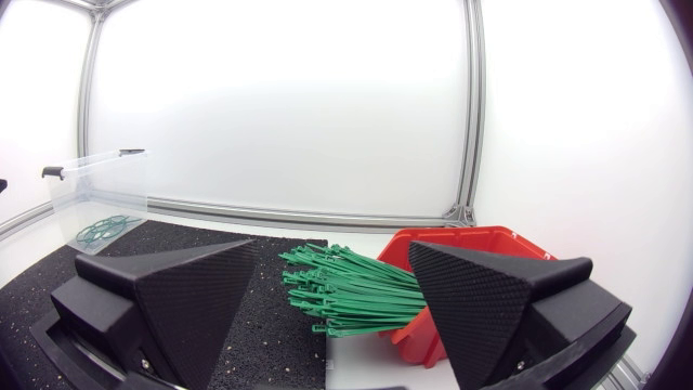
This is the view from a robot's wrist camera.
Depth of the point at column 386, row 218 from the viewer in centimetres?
Relative to the camera, the point at column 386, row 218 sits at a depth of 61.5 cm.
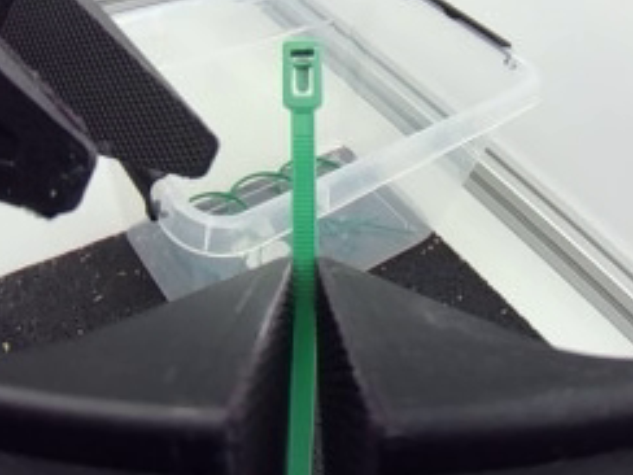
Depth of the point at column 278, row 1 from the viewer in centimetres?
Relative to the camera, the point at column 278, row 1 sits at a depth of 41.1 cm.
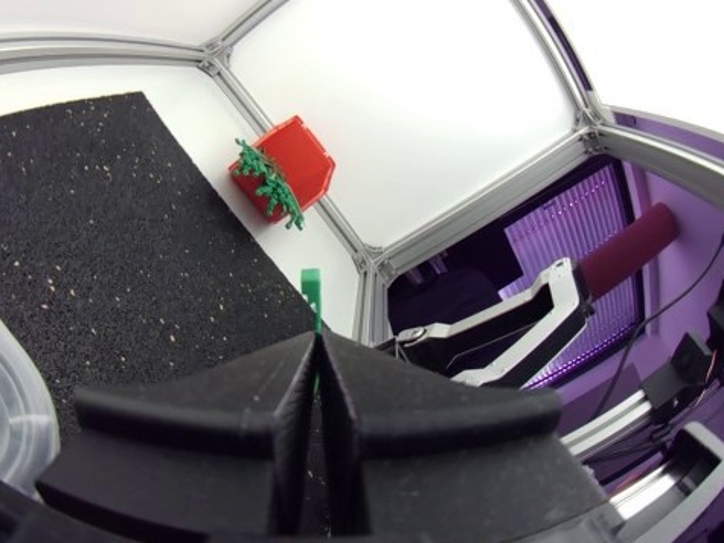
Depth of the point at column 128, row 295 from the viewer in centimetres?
Relative to the camera, the point at column 128, row 295 sits at a depth of 26.9 cm.
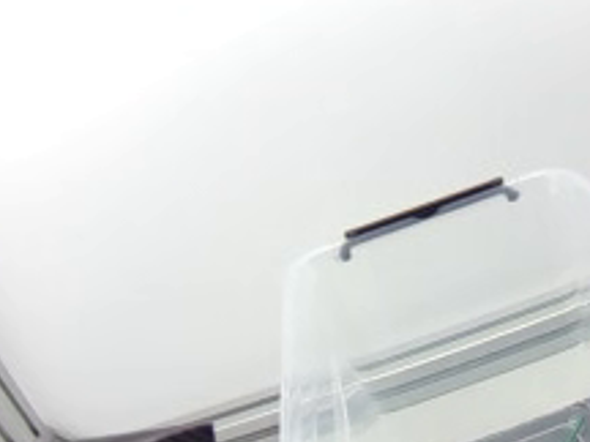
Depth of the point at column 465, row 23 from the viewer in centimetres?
Relative to the camera, the point at column 465, row 23 sits at a depth of 44.3 cm.
